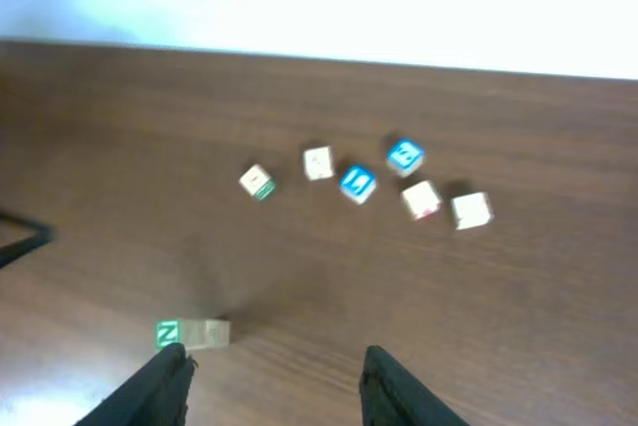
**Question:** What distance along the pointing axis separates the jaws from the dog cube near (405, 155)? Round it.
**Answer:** About 40cm.

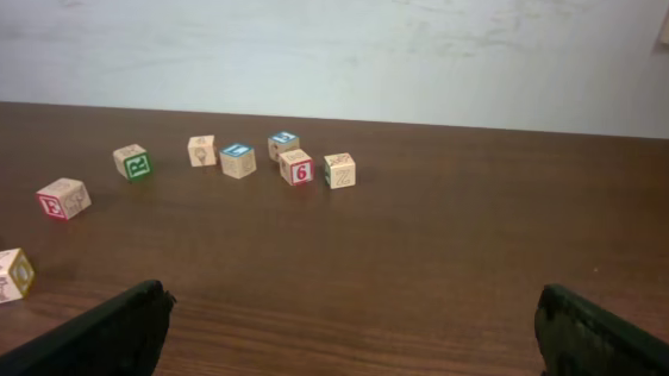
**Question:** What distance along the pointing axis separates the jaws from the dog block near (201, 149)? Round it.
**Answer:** About 38cm.

